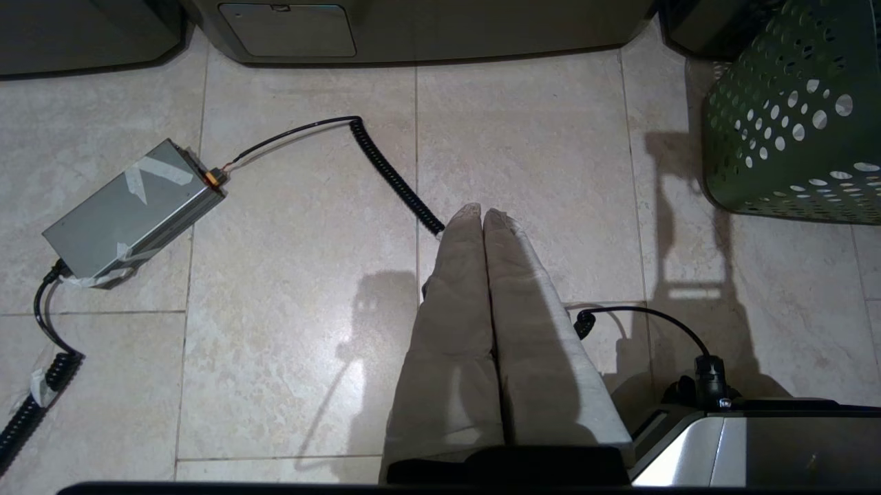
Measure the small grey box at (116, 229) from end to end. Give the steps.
Real span ~ 21.8 cm
Endpoints: (68, 266), (199, 166)
Span in the image = sqrt((199 - 68)**2 + (266 - 166)**2) = 165 px
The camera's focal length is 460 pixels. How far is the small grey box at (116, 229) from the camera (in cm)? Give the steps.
Depth = focal length * real span / span in the image = 460 * 21.8 / 165 = 60.8 cm
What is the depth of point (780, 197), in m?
0.572
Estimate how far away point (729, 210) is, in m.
0.678
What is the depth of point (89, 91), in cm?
70.1
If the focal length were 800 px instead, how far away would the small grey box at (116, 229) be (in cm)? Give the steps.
Depth = focal length * real span / span in the image = 800 * 21.8 / 165 = 105.7 cm
